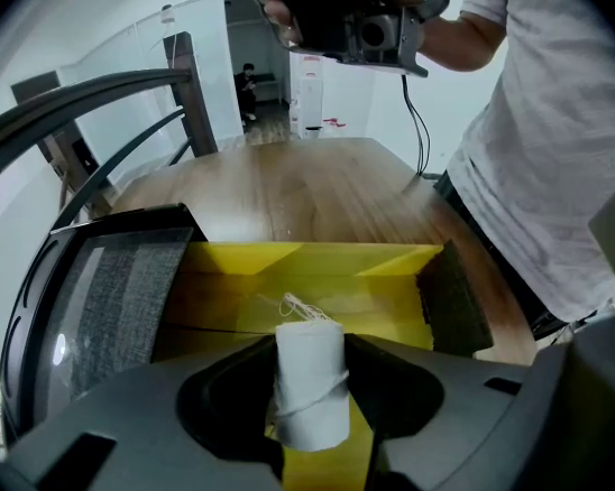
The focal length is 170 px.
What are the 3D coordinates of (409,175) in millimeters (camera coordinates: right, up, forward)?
(175, 124, 259)

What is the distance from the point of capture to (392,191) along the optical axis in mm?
229

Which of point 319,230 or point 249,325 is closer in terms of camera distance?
point 249,325

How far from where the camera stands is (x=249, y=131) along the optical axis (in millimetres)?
2817

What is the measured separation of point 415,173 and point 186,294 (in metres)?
0.38

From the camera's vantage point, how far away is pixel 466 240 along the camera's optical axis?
0.570 ft

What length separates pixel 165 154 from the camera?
2587mm

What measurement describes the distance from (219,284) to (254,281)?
1.37 inches

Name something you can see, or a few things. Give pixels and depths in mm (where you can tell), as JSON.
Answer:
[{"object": "dark foam strip", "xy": [450, 300]}, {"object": "open yellow box", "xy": [310, 275], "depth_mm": 150}, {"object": "white roll", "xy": [312, 391]}, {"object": "wooden table", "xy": [285, 188], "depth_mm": 229}]

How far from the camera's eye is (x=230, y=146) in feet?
8.13

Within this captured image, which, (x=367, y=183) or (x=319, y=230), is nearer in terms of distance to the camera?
(x=319, y=230)

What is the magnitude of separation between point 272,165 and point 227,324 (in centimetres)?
24.8

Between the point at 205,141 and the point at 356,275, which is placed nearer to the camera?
the point at 356,275

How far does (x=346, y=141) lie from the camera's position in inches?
13.22

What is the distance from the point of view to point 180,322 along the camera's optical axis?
0.398 feet

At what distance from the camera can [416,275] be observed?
14.9 centimetres

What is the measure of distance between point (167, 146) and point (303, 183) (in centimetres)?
397.7

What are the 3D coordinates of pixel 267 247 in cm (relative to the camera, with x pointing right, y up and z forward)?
(-3.0, -0.1, 12.6)
